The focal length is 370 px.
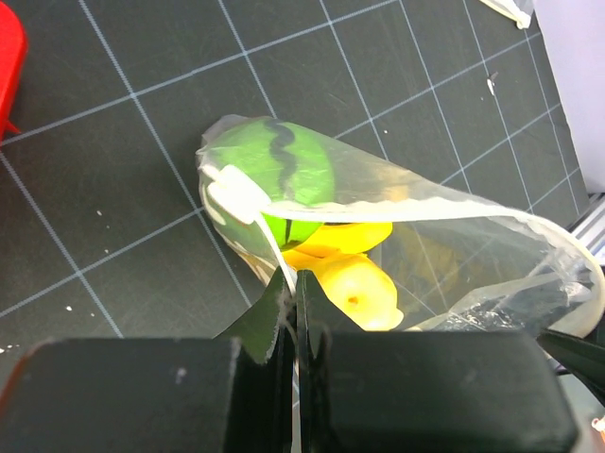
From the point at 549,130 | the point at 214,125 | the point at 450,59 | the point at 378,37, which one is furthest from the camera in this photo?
the point at 549,130

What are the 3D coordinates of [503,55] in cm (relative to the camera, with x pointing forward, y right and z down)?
(50.1, 27.3, -23.7)

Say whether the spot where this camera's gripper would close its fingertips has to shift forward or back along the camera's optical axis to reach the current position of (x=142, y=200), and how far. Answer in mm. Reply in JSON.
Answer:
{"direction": "forward", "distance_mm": 158}

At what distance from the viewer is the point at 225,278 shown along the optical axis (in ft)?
1.11

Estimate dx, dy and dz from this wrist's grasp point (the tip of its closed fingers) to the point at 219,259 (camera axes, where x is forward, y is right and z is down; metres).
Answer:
(0.188, -0.072, 0.010)

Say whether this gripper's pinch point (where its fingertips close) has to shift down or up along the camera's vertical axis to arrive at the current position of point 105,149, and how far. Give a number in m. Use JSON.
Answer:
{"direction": "up", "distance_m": 0.081}

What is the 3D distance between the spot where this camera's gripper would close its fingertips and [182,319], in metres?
0.21

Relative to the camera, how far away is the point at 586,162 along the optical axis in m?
0.59

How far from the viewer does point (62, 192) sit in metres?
0.28

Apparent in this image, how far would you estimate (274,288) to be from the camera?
0.11 meters

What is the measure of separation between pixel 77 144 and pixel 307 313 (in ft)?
0.91

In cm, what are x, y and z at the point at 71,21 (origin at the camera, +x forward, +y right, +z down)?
(28.3, -17.9, -16.0)

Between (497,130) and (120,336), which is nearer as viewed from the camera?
(120,336)

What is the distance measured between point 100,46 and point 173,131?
3.27 inches

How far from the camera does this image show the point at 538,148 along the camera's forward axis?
538 mm

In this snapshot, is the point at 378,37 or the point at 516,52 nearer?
the point at 378,37

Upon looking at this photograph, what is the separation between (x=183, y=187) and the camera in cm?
32.2

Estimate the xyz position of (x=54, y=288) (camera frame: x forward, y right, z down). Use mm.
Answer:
(281, -191, 46)

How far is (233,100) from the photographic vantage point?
33.9 centimetres

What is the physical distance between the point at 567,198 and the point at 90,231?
2.124 feet

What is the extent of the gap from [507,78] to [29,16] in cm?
53.8

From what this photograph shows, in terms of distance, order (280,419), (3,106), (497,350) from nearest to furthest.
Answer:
(497,350) < (280,419) < (3,106)

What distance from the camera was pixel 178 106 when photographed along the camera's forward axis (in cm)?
31.9

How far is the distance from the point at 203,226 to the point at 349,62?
0.23m

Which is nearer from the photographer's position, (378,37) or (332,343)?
(332,343)

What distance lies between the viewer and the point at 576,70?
1.807ft

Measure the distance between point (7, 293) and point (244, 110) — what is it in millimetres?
238
